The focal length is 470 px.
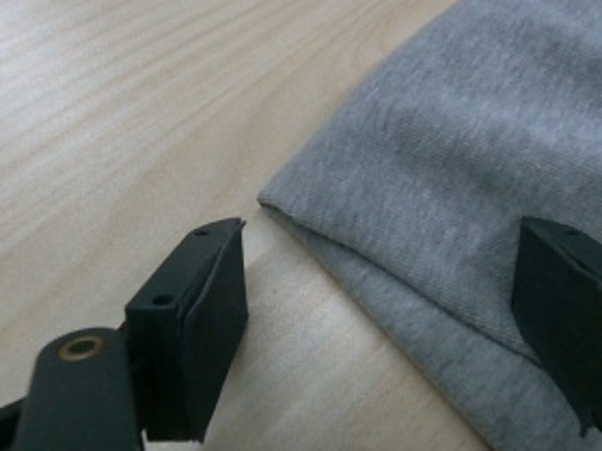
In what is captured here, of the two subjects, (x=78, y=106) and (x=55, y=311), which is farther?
(x=78, y=106)

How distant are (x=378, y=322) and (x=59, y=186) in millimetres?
90

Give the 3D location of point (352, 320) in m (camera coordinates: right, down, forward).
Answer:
(0.012, 0.022, 0.109)

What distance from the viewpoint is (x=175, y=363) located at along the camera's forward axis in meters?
0.066

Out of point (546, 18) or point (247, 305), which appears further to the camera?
point (546, 18)

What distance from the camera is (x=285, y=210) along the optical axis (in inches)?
4.37

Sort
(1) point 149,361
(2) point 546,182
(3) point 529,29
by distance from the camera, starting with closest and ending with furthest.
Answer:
(1) point 149,361
(2) point 546,182
(3) point 529,29

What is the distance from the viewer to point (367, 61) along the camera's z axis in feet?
0.483

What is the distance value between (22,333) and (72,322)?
0.011 meters

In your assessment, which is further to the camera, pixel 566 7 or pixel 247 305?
pixel 566 7

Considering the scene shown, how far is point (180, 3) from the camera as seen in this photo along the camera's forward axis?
161mm

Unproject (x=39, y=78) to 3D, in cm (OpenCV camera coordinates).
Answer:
(-7.8, -4.4, 14.6)

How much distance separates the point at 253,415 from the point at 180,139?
0.251 ft

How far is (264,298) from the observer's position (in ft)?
0.368

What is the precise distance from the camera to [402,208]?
3.87 inches

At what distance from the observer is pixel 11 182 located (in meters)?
0.129

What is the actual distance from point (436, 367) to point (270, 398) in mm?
37

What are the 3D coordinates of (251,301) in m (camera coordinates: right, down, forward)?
(-0.011, 0.018, 0.112)

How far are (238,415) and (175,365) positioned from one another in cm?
4.0

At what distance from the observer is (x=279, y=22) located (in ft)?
0.512

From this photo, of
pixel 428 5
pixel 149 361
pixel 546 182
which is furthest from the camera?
pixel 428 5

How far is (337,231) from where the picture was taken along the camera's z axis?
4.08 inches

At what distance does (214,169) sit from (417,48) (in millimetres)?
63
